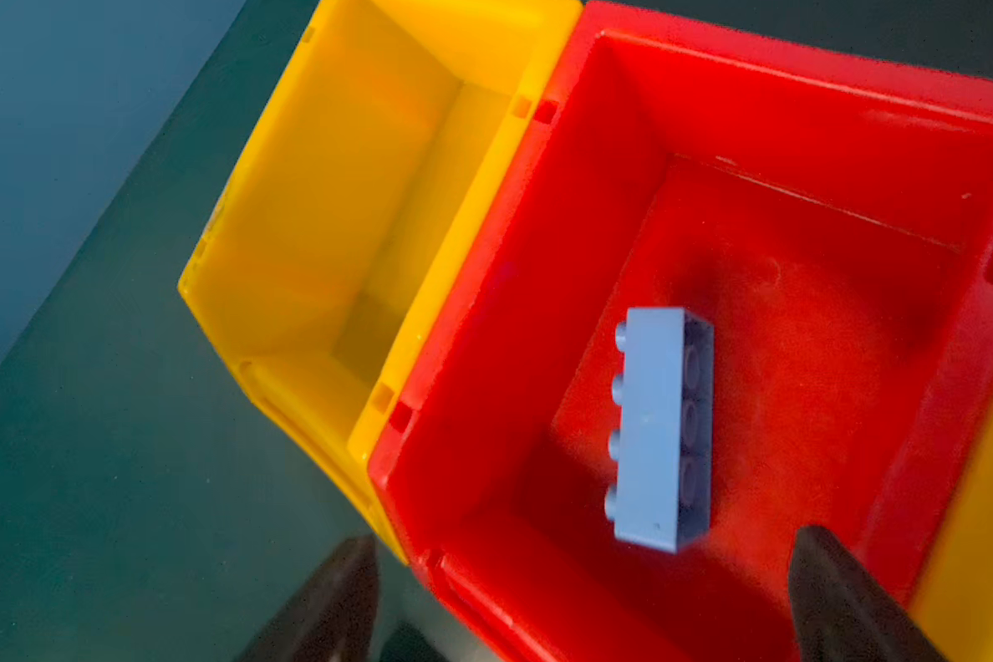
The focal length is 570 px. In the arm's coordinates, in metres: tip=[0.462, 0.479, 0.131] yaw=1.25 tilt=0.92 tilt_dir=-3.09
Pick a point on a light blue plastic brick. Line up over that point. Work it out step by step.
Light blue plastic brick: at (656, 502)
Where the gripper would land: (666, 532)
Error right in the image ≈ -0.002 m
Error up in the image ≈ 0.007 m
Image right, in the arm's axes = (cos(yaw), sin(yaw)) = (cos(1.25), sin(1.25)) = (0.315, 0.949)
Image up, in the arm's axes = (-sin(yaw), cos(yaw)) = (-0.949, 0.315)
Move = error right × image right + error up × image up = -0.002 × (0.315, 0.949) + 0.007 × (-0.949, 0.315) = (-0.007, 0.000) m
Goal = tip + move = (0.462, 0.479) + (-0.007, 0.000) = (0.455, 0.479) m
Length of the move = √((-0.007)² + 0.000²) = 0.007 m
Already lined up (within 0.02 m)? 0.007 < 0.02, so yes
